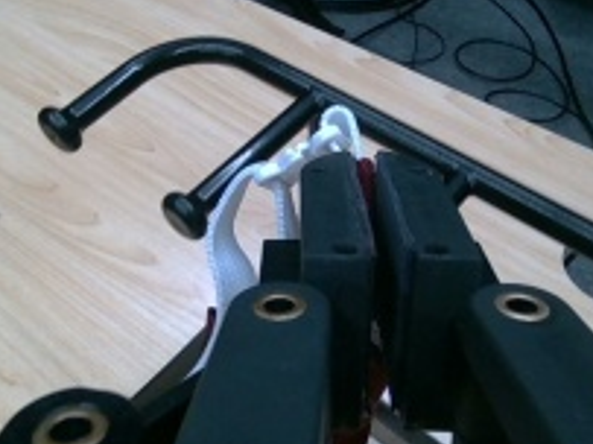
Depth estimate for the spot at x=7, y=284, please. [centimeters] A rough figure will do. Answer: 36 cm
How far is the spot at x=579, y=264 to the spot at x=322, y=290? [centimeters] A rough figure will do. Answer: 33 cm
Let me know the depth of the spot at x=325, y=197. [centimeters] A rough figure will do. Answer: 9 cm
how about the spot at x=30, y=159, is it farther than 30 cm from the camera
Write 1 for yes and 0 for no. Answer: 1
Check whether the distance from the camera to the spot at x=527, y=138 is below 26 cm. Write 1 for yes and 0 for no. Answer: 0
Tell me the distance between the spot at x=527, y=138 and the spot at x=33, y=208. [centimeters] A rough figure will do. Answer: 32 cm
